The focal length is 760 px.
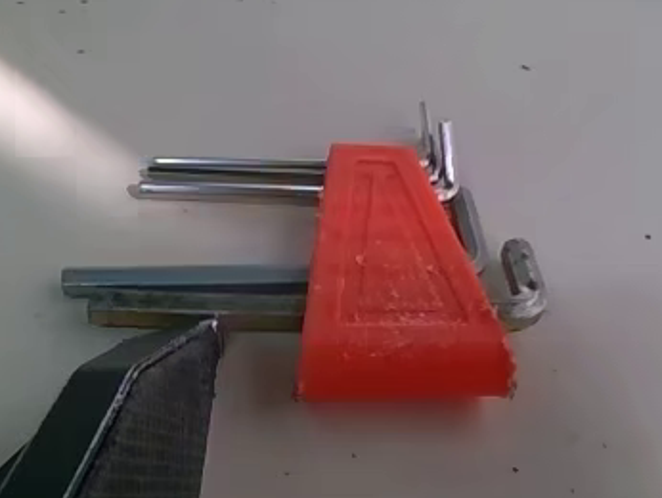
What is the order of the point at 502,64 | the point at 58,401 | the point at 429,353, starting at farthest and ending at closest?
the point at 502,64, the point at 429,353, the point at 58,401

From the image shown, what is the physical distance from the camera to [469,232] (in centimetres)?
12.2

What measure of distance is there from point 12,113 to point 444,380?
86mm

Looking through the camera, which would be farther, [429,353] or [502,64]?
[502,64]

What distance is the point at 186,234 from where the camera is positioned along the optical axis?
11.8 centimetres

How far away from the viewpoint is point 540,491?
0.313 feet

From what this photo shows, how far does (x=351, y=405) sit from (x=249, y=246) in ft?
0.101

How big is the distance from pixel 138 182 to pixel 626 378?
0.081m

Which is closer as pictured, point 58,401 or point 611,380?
point 58,401

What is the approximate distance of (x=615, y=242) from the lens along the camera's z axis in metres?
0.124

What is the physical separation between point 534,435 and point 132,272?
0.062 m

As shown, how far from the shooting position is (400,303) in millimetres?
103

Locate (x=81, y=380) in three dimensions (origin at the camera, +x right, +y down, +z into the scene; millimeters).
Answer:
(-25, 13, 76)

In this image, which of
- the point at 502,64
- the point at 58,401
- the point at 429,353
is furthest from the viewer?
the point at 502,64

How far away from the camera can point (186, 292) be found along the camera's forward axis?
0.111m

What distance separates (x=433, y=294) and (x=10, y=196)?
66mm

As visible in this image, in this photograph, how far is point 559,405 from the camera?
0.103 metres

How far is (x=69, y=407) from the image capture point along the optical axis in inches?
2.82

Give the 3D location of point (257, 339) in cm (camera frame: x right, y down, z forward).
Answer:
(-1.0, 1.3, 10.7)

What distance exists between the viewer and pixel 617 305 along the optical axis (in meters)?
0.114

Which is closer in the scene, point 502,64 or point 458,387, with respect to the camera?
point 458,387

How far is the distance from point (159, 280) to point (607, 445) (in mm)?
68

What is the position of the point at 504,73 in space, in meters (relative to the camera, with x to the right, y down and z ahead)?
(0.035, -0.035, 0.151)
